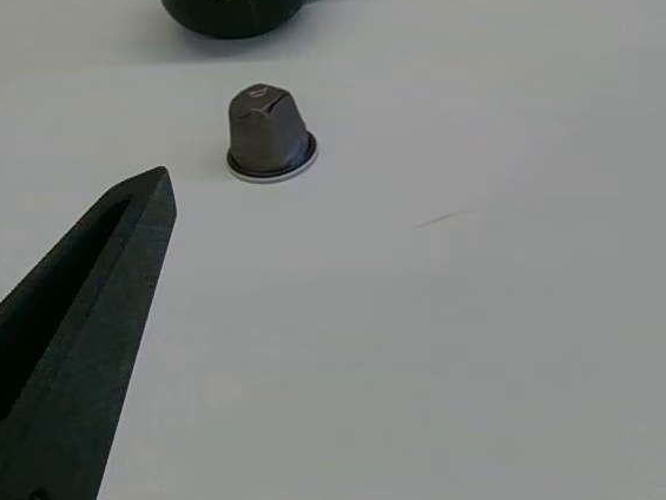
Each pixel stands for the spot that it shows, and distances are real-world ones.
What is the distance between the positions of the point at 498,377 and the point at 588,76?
0.22 m

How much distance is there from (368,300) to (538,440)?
0.09 meters

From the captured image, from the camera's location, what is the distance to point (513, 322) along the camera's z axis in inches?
11.98

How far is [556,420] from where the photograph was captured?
27.0 cm

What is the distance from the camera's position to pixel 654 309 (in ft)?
0.99

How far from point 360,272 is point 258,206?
0.07 metres

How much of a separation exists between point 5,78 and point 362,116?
217mm

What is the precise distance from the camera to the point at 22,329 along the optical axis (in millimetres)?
96

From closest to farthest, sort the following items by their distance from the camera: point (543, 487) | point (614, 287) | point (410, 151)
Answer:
point (543, 487) → point (614, 287) → point (410, 151)

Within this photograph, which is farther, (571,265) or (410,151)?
(410,151)

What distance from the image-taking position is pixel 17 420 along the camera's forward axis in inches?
3.21

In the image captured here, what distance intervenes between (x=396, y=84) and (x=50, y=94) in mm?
197

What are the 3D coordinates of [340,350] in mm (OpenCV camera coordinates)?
(3, 39, 302)

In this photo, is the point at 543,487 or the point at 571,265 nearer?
the point at 543,487

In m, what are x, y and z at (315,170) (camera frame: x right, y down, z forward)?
(-0.008, -0.040, 0.385)

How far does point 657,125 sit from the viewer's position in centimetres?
38.6

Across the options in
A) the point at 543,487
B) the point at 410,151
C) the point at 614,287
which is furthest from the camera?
the point at 410,151

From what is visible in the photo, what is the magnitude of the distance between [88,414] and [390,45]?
15.67 inches

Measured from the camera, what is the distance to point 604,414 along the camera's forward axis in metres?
0.27

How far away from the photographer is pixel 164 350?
0.31 meters

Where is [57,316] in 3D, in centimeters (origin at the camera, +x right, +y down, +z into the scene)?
(-3.5, 0.8, 10.1)

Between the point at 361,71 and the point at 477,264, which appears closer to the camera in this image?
the point at 477,264

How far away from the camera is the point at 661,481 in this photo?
24.9cm
